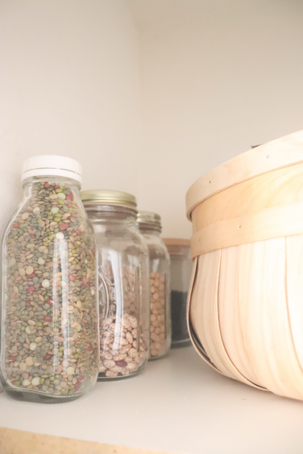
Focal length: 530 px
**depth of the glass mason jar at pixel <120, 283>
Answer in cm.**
54.5

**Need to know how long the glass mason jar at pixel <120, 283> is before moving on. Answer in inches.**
7.6

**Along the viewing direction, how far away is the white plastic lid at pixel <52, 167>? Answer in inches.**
18.9

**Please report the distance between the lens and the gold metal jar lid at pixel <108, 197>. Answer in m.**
0.547

